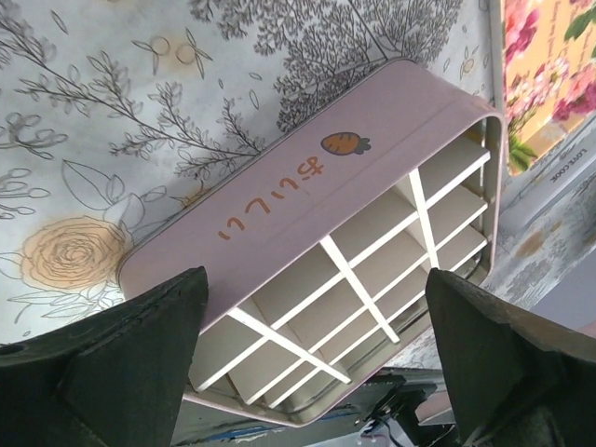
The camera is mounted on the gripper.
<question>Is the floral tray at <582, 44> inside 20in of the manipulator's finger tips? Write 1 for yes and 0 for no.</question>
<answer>1</answer>
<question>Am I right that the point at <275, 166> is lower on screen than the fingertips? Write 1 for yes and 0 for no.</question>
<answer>0.</answer>
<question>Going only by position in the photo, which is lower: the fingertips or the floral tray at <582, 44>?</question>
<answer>The fingertips.</answer>
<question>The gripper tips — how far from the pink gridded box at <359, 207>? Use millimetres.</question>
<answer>31mm.</answer>
